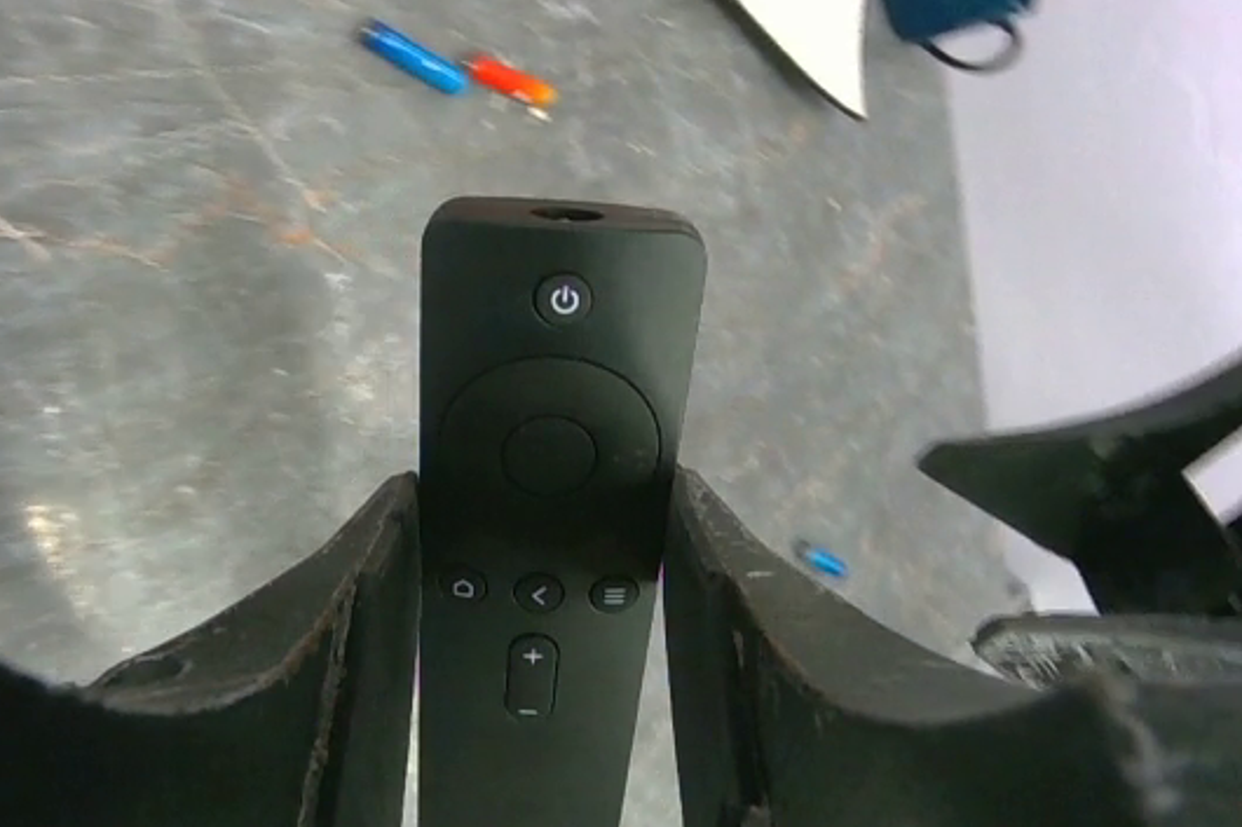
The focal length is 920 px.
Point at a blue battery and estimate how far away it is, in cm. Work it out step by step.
Location: (437, 71)
Edges: (361, 29), (468, 88)
Size in pixels = sqrt((468 - 361)^2 + (88 - 29)^2) = 122 px
Physical size ≈ 4.5 cm
Distance = focal length * physical size / size in pixels = 920 * 4.5 / 122 = 33.9 cm
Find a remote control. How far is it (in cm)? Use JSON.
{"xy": [561, 310], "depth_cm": 12.7}
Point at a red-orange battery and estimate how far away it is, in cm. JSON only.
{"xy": [488, 71], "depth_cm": 36.1}
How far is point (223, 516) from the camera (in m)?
0.275
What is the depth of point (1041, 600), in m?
0.786
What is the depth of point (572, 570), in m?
0.144
